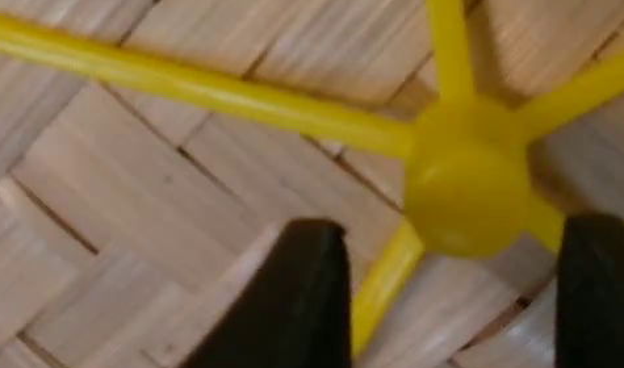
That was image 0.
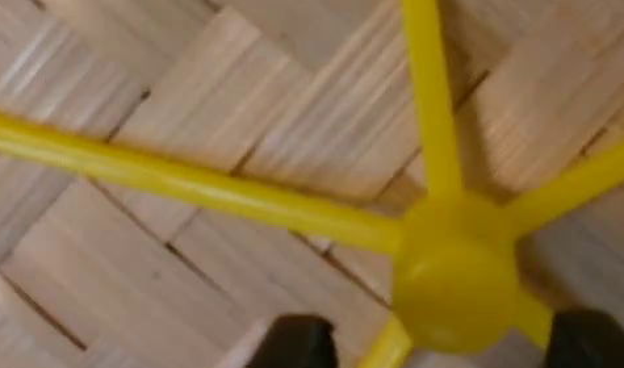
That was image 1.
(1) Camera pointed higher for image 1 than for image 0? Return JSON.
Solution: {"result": "yes"}
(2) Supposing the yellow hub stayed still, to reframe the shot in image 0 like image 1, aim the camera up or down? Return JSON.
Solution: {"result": "up"}
